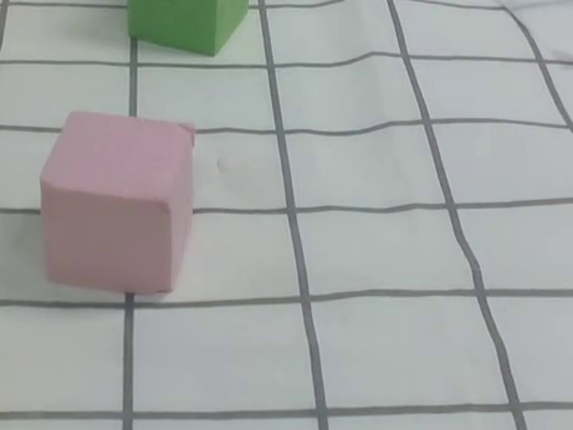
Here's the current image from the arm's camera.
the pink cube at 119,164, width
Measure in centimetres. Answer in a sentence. The pink cube at 119,164 measures 4.0 cm across.
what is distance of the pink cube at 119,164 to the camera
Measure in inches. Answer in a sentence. In camera coordinates, the pink cube at 119,164 has a depth of 11.7 in.
